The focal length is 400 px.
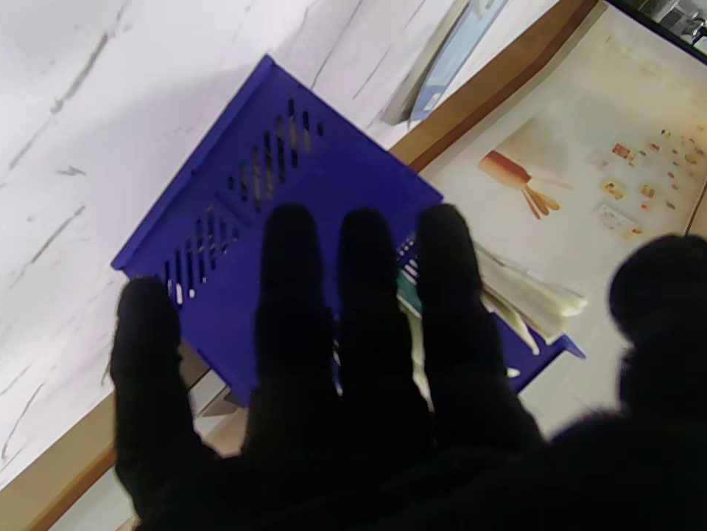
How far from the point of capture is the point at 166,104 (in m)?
0.20

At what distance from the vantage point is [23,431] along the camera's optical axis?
0.32 metres

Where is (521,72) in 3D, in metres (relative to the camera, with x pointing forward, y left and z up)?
(0.646, -0.258, 0.298)

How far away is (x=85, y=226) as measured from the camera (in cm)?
21.5

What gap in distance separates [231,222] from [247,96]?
0.239ft

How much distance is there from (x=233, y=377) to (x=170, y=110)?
0.15m

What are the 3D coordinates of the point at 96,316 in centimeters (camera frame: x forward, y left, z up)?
(29.1, 19.7, -3.9)

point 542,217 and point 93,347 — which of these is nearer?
point 93,347

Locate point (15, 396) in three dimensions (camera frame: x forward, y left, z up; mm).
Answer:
(274, 249, -97)

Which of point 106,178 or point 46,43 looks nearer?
point 46,43

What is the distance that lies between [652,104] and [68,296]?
0.77 m

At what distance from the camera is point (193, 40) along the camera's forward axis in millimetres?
190

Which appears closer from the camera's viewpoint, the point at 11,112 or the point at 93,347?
the point at 11,112

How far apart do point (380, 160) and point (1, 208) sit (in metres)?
0.18

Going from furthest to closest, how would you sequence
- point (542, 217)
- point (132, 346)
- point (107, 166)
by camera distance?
point (542, 217), point (107, 166), point (132, 346)

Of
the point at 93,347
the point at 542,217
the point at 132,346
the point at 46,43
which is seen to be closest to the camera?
the point at 132,346

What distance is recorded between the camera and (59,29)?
0.441ft

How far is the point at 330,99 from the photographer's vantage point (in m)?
0.37

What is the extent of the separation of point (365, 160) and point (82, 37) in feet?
0.44

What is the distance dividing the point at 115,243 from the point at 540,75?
2.121 ft

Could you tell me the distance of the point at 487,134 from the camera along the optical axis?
2.026 feet

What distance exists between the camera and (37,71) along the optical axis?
0.451 ft

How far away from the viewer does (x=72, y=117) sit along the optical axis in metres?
0.16
